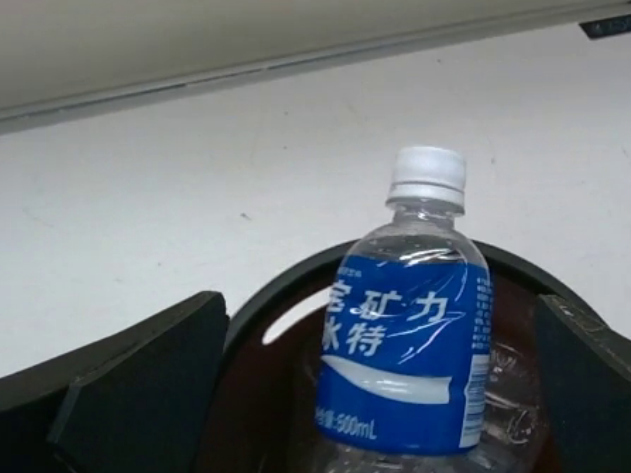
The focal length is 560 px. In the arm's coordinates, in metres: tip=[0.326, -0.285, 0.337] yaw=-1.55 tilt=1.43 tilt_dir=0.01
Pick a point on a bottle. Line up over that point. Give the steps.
Bottle: at (408, 314)
Where the gripper would land: (363, 367)
Error right in the image ≈ 0.015 m
Error up in the image ≈ 0.018 m
Image right, in the arm's axes = (cos(yaw), sin(yaw)) = (cos(-1.55), sin(-1.55)) = (0.021, -1.000)
Image up, in the arm's axes = (-sin(yaw), cos(yaw)) = (1.000, 0.021)
Move = error right × image right + error up × image up = 0.015 × (0.021, -1.000) + 0.018 × (1.000, 0.021) = (0.018, -0.015) m
Target = tip + move = (0.326, -0.285) + (0.018, -0.015) = (0.344, -0.300) m
Distance to move = √(0.018² + (-0.015)²) = 0.023 m
Lined up already (within 0.02 m)? 0.023 ≥ 0.02, so no
